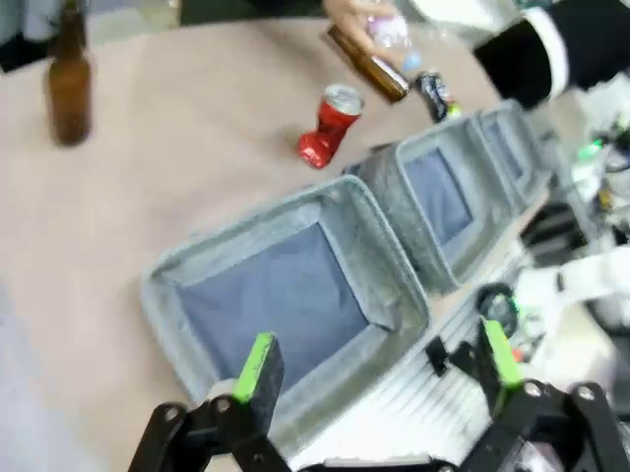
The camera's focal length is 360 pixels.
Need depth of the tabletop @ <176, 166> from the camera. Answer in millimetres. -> 403 mm
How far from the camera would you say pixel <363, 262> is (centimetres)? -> 47.5 cm
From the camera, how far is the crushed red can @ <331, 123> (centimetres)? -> 41.2 cm
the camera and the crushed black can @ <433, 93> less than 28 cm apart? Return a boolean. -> false
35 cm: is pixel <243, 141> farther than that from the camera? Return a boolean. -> true
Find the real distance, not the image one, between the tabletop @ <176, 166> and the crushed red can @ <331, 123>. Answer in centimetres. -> 19.4 cm
